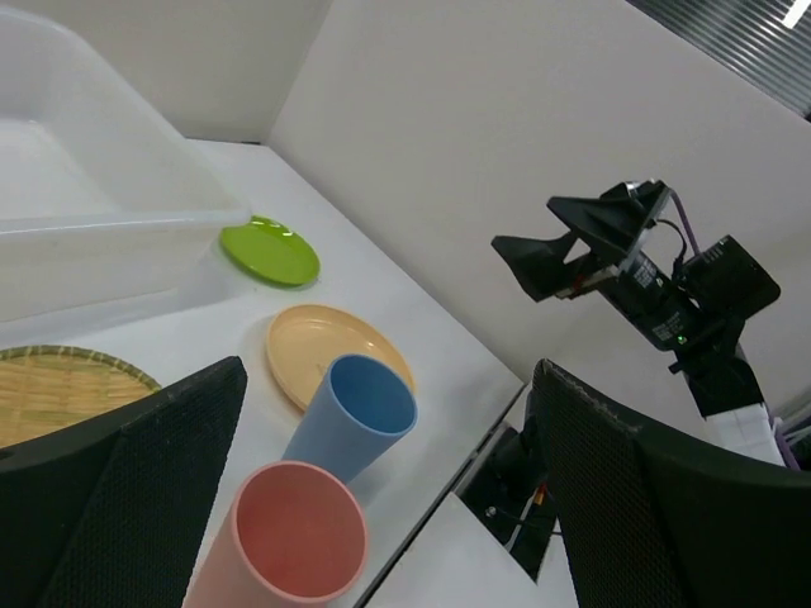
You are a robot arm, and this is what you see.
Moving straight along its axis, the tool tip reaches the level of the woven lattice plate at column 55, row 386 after 11 centimetres.
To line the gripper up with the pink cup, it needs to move 7 centimetres to the left.
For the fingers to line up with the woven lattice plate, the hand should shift 27 centimetres to the left.
